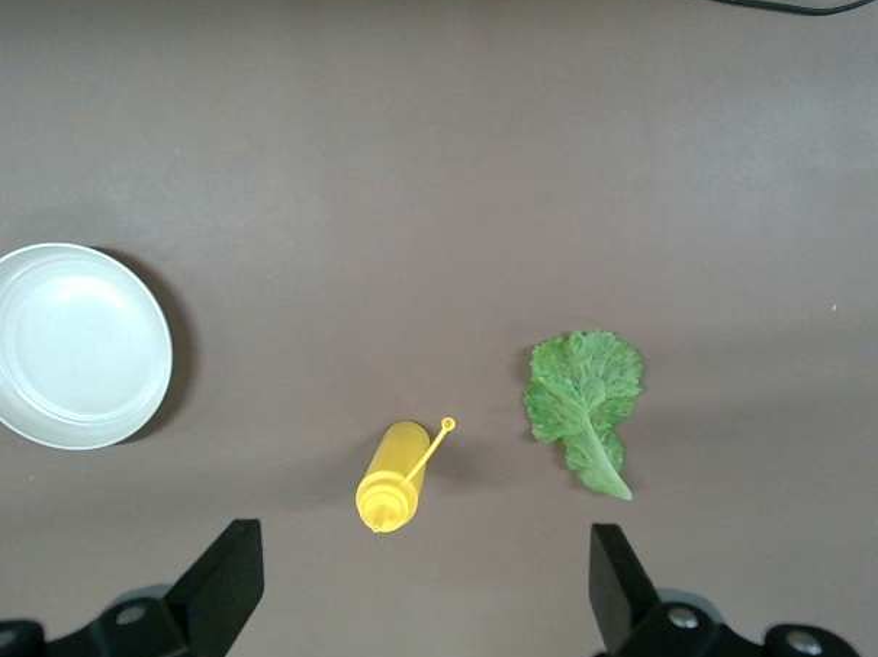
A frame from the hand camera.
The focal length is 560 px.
The remaining forward travel before the fingers are even with the yellow squeeze bottle at column 392, row 483 is 25.2 cm.
The remaining forward travel before the fingers are even with the green lettuce leaf at column 582, row 392 is 37.2 cm.
The lateral correction needed for the green lettuce leaf at column 582, row 392 is to the right.
Compared with the fingertips, the yellow squeeze bottle at column 392, row 483 sits off to the side by 4.4 cm left.
